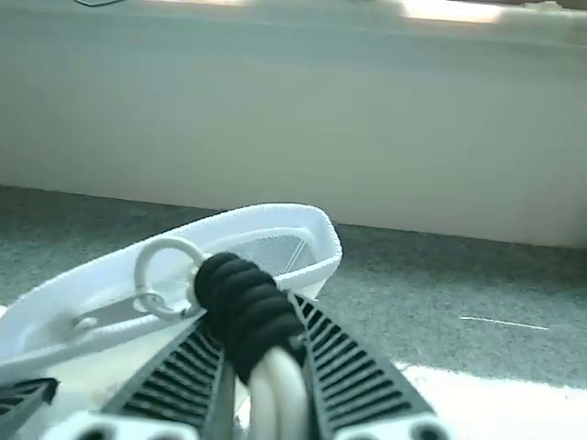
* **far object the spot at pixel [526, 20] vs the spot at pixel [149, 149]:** the spot at pixel [149, 149]
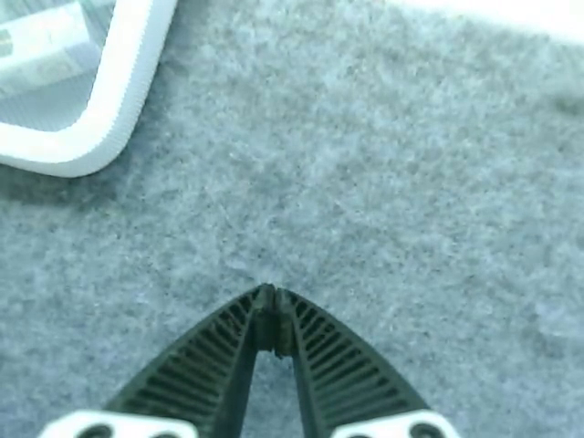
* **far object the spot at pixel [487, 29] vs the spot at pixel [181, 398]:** the spot at pixel [487, 29]
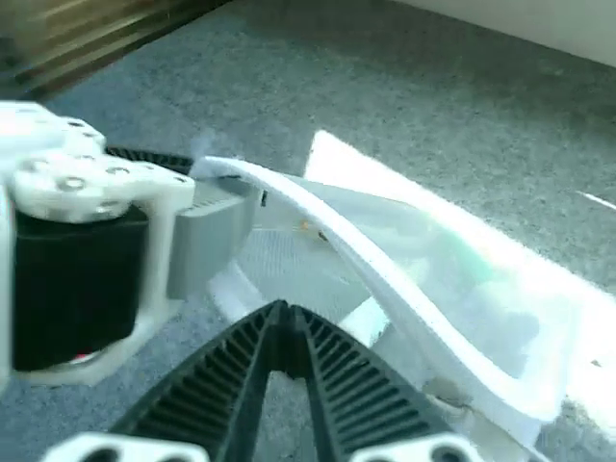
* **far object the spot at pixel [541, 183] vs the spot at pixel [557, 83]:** the spot at pixel [557, 83]
